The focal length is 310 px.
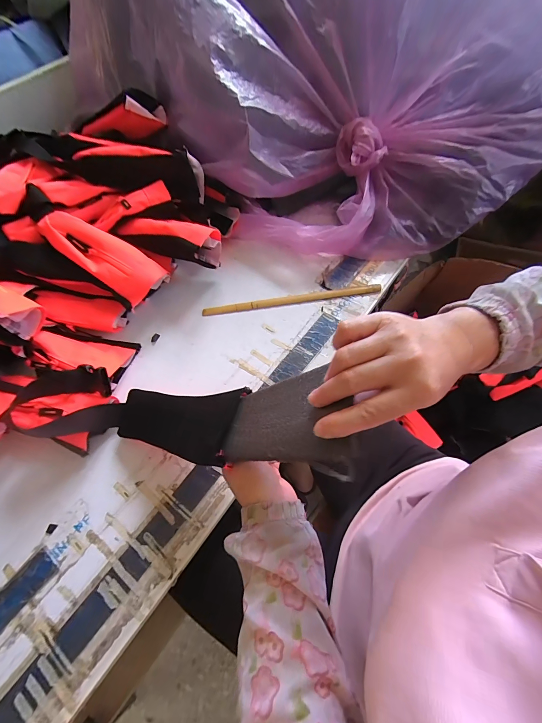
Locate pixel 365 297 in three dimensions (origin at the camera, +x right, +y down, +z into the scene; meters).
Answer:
(0.179, -0.120, 0.572)

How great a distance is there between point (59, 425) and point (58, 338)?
0.546 ft

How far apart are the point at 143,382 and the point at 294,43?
747mm

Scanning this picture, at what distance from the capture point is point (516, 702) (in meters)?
0.145

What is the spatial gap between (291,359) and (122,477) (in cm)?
31.5

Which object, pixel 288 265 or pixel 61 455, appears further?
pixel 288 265

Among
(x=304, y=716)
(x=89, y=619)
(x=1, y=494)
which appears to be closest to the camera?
(x=304, y=716)

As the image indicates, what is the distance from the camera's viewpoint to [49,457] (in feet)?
1.529

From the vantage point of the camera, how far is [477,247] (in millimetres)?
1193

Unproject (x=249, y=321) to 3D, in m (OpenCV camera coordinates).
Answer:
(-0.039, -0.073, 0.565)

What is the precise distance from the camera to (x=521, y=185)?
0.583m

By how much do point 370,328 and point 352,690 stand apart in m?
0.294

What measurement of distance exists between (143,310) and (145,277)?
0.085 m

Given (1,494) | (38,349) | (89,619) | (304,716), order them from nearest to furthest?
(304,716) → (89,619) → (1,494) → (38,349)

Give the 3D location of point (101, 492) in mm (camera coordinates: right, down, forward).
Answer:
(-243, 190, 443)

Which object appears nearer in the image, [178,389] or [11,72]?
[178,389]

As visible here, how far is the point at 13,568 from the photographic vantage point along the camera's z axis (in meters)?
0.406

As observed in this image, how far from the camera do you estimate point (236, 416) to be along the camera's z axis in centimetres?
35.9

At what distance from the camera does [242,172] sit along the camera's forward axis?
1.996ft

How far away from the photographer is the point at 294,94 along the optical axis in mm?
596

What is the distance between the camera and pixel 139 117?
1.993 ft

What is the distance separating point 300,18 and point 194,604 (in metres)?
1.032

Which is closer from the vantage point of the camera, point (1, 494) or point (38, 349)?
point (1, 494)
